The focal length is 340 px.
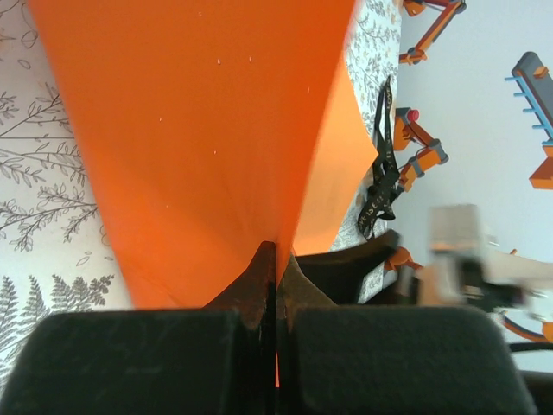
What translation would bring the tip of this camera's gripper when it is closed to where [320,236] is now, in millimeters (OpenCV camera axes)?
(65, 21, 333)

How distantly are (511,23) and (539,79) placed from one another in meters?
0.117

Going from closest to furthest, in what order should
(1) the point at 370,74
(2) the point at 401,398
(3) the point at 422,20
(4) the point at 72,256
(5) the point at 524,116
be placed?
1. (2) the point at 401,398
2. (4) the point at 72,256
3. (1) the point at 370,74
4. (5) the point at 524,116
5. (3) the point at 422,20

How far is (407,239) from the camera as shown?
756 millimetres

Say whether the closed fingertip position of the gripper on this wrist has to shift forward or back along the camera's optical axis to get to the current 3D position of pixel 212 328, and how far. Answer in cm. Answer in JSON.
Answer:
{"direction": "back", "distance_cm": 11.6}

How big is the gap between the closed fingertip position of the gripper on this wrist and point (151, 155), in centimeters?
11.2

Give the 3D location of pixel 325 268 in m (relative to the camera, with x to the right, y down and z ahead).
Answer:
(0.039, 0.045, 0.251)

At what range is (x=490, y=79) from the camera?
63.8 centimetres

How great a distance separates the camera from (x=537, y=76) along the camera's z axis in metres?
0.598

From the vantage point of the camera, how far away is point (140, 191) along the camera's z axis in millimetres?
221

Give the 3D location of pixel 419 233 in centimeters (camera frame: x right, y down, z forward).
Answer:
(32.1, 5.4, 73.9)

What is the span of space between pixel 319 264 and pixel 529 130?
0.591m

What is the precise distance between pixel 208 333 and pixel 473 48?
79.9 centimetres

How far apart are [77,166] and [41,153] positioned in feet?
0.070

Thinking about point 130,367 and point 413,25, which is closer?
point 130,367

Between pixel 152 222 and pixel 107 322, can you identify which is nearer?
pixel 107 322

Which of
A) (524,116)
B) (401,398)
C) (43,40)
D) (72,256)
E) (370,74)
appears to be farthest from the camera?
(524,116)

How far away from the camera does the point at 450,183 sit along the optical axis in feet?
2.279

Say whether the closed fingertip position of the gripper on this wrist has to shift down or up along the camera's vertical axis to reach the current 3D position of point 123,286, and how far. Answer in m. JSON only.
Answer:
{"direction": "down", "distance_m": 0.040}

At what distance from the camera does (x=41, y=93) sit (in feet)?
0.651

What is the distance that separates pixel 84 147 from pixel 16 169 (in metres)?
0.039

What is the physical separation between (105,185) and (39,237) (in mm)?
50

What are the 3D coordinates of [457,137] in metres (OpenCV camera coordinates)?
(0.373, -0.144, 0.680)

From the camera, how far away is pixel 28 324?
0.677 ft

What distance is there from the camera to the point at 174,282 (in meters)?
0.237

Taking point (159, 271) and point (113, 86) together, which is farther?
point (159, 271)

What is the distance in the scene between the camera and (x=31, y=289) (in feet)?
0.675
